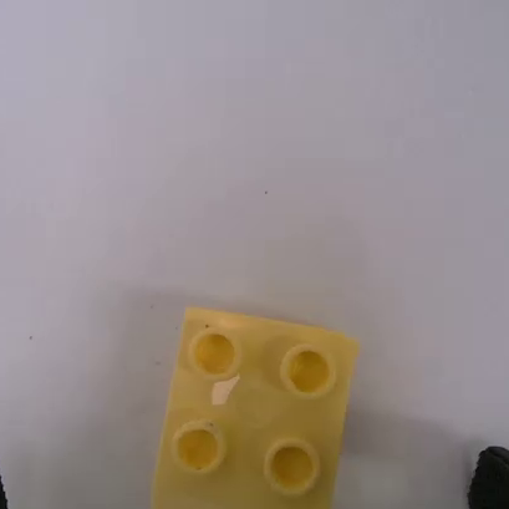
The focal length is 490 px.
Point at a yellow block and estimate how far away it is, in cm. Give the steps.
Position in the image: (259, 390)
Edges: (165, 422), (339, 452)
Apparent size = sqrt((339 - 165)^2 + (452 - 422)^2) = 177 px
Actual size ≈ 3.2 cm
Distance from the camera = focal length * actual size / apparent size = 490 * 3.2 / 177 = 8.9 cm
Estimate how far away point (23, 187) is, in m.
0.118
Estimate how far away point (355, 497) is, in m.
0.103
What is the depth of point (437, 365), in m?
0.104
